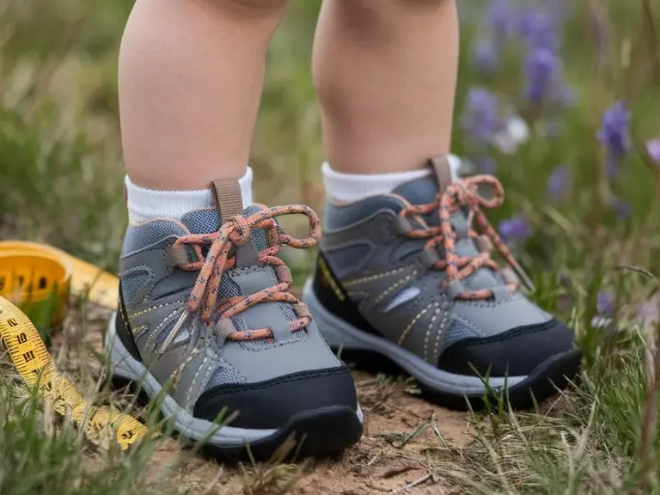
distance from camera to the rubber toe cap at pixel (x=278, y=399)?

65.1 centimetres

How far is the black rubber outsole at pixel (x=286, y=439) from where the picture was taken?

64.4 centimetres

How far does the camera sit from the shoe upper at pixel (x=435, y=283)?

74.7 centimetres

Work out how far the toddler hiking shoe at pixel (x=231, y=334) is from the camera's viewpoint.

67.0 centimetres

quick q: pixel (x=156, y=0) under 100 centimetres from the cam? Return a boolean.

true

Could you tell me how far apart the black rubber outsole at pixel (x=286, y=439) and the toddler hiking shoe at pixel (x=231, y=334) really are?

5.6 centimetres

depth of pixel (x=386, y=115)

75.1 centimetres

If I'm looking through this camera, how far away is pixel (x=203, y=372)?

66.8 centimetres

